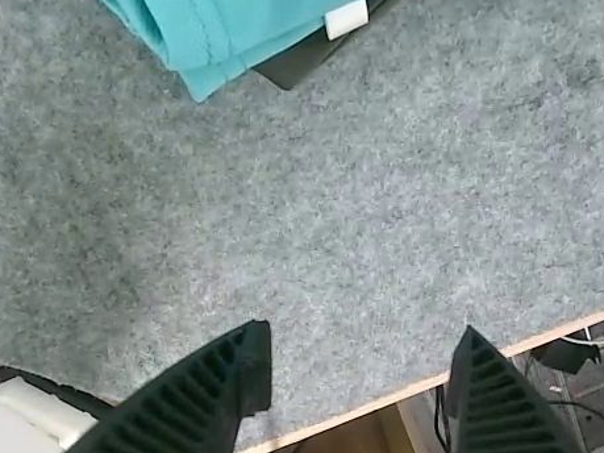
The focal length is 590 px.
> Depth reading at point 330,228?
9.4 inches
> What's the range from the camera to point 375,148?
9.0 inches
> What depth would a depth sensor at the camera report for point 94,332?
9.6 inches
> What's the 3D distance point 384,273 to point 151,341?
4.0 inches
